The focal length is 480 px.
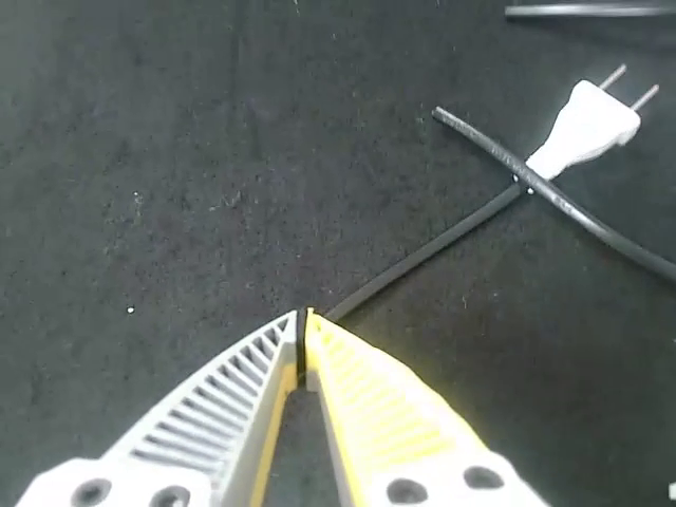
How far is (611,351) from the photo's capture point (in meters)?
0.14

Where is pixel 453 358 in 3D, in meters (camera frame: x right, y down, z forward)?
(0.040, 0.035, 0.153)

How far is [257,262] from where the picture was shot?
0.591ft

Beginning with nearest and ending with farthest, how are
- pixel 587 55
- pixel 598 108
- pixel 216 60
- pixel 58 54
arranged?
pixel 598 108
pixel 587 55
pixel 216 60
pixel 58 54

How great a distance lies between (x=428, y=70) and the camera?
0.631ft

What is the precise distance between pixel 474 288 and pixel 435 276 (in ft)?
0.04

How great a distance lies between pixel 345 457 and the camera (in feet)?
0.27

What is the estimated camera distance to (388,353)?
158mm

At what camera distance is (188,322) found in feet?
0.58

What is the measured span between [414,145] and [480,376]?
0.284 ft

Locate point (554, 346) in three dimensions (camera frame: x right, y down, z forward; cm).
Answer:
(6.9, 3.0, 14.8)

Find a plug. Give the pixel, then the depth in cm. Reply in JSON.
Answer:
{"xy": [586, 127], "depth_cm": 15.8}

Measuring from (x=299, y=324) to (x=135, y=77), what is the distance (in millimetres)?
168

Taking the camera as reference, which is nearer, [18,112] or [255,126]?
[255,126]

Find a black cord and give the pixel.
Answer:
[423,254]

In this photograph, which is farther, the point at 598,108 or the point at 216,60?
the point at 216,60

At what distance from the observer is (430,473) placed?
73 mm

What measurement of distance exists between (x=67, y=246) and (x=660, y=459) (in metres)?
0.22

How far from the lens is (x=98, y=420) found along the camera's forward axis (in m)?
0.17
